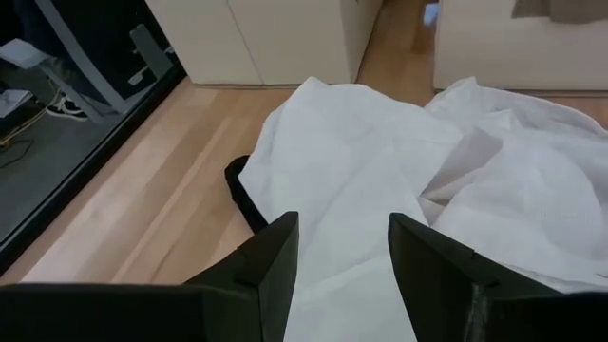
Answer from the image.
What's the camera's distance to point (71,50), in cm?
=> 114.7 centimetres.
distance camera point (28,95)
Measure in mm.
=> 2577 millimetres.
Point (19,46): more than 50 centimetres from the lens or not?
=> Yes.
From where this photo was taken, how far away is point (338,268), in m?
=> 0.212 metres.
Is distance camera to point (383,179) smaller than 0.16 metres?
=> No.
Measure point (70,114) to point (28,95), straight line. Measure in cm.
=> 99.0 centimetres.
